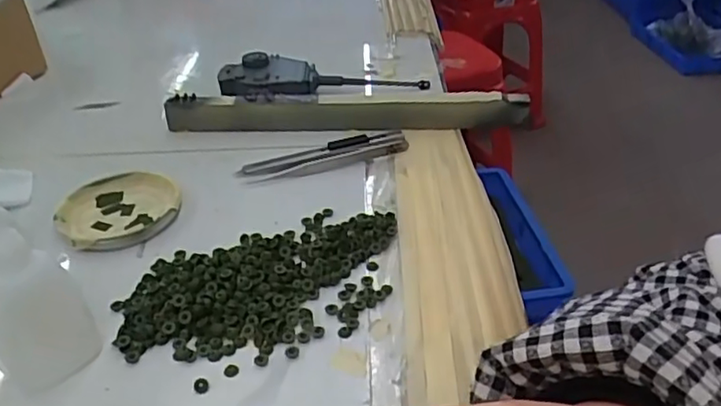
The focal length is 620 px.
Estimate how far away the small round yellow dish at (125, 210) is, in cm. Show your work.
Opposite edges: (54, 227), (181, 193)
True span ≈ 9.0 cm
Span in the image = √((181 - 54)² + (227 - 193)²) = 131 px
Distance from the camera = focal length · true span / span in the image = 620 · 9.0 / 131 = 42.6 cm
